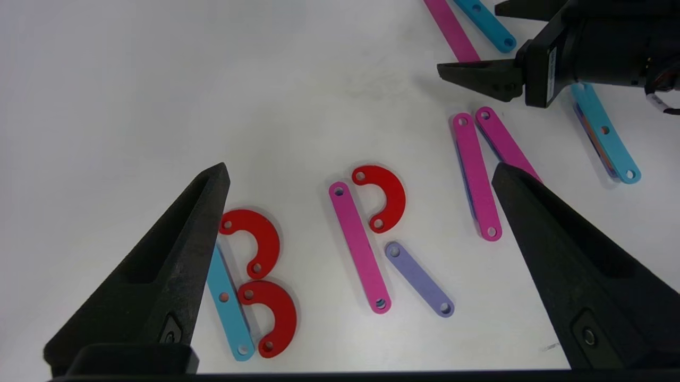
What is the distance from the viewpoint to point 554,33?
0.251 metres

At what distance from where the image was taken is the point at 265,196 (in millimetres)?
341

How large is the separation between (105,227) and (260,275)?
161mm

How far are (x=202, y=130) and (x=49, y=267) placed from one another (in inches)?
7.71

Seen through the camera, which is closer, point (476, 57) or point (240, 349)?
point (240, 349)

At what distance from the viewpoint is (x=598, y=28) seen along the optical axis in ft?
0.801

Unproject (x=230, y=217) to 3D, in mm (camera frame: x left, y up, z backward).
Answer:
(102, -28, -330)

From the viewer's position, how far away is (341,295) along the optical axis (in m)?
0.328

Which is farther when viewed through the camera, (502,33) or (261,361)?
(502,33)

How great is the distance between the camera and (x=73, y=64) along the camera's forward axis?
361 mm

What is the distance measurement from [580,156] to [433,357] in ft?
0.831

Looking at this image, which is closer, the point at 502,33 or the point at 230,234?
the point at 230,234

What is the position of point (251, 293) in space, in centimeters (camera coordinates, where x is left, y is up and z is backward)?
(8.1, -9.9, -32.4)

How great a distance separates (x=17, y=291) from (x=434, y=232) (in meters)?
0.405

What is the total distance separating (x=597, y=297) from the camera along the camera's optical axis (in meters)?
0.073

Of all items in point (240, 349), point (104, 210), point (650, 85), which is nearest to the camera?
point (650, 85)

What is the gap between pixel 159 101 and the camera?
35.6cm

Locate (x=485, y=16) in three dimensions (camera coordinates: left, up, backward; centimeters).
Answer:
(-16.2, 18.7, -36.9)

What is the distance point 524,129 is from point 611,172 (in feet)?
0.316

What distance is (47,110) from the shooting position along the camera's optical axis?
13.88 inches

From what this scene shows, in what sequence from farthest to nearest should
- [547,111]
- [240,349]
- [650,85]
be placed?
[547,111], [240,349], [650,85]

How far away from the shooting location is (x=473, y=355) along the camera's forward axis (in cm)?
32.2

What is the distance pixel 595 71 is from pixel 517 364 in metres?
0.265
